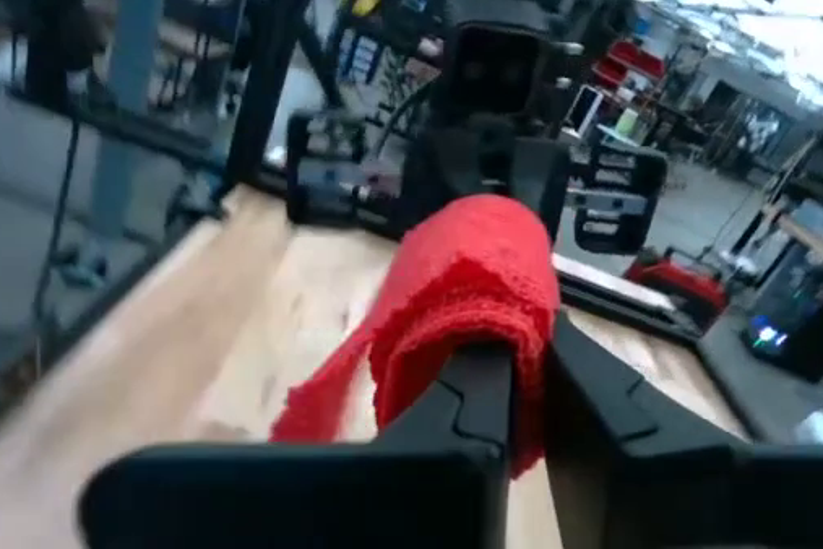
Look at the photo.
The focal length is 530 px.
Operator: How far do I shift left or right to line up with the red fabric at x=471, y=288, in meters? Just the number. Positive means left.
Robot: +0.01
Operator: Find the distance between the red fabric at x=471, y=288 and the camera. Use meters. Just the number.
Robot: 0.10
